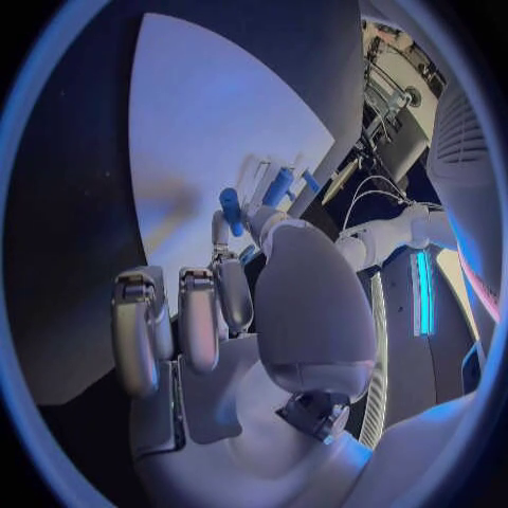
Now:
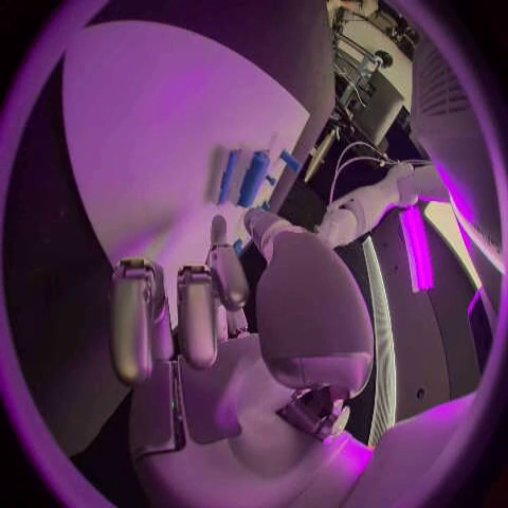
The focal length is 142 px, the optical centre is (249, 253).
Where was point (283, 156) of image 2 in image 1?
[304, 175]
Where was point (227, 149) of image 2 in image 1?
[257, 160]
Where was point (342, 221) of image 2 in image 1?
[352, 250]
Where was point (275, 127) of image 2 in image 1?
[301, 148]
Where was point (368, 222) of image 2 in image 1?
[378, 256]
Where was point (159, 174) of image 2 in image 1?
[196, 166]
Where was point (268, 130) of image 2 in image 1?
[294, 149]
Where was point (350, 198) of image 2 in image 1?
[363, 228]
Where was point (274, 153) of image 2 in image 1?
[298, 172]
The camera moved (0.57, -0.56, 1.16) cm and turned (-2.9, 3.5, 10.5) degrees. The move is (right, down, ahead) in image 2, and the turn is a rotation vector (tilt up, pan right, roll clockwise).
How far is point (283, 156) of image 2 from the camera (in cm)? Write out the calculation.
Same point in image 1: (304, 175)
Lens distortion: too large to triangulate
Estimated depth ≈ 23.1 cm
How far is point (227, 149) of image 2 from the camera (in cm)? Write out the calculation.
Same point in image 1: (257, 160)
Lens distortion: too large to triangulate
Estimated depth ≈ 12.1 cm
